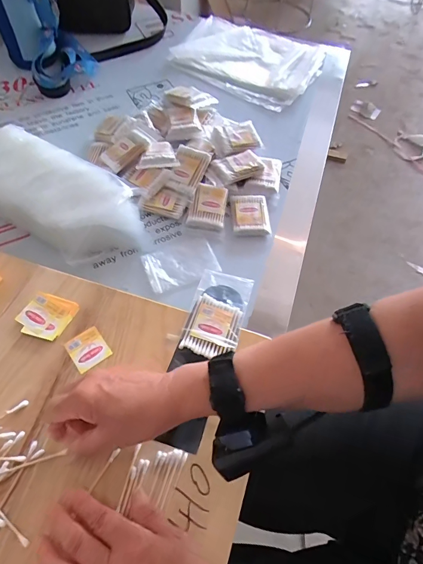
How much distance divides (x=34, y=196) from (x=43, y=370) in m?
0.239

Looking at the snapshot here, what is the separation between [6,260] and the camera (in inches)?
18.12

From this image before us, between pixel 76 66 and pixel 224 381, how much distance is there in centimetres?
70.7

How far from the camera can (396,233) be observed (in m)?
1.241

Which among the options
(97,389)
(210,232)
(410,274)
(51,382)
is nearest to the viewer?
(97,389)

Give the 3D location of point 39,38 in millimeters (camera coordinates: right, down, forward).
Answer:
(-330, -467, 696)

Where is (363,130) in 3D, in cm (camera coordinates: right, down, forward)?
(60.9, -60.6, 145.1)

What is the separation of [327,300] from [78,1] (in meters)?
0.963

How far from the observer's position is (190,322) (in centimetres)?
43.2

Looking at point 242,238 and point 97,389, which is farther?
point 242,238

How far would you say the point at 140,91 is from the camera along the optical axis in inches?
28.98

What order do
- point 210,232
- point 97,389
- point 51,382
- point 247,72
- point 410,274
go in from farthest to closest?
point 410,274 → point 247,72 → point 210,232 → point 51,382 → point 97,389

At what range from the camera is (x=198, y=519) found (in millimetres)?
330

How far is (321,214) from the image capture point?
1.241 m

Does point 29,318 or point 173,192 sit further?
point 173,192

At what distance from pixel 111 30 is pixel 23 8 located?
0.745 feet

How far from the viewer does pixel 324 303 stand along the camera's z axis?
1.089 m

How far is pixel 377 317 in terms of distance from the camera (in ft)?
0.869

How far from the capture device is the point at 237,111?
0.744 meters

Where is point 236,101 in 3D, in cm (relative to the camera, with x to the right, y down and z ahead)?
(5.1, -37.3, 75.1)

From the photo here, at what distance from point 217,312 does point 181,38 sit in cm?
72.5

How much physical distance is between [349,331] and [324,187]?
44.23 inches

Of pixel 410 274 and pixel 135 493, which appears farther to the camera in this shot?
pixel 410 274
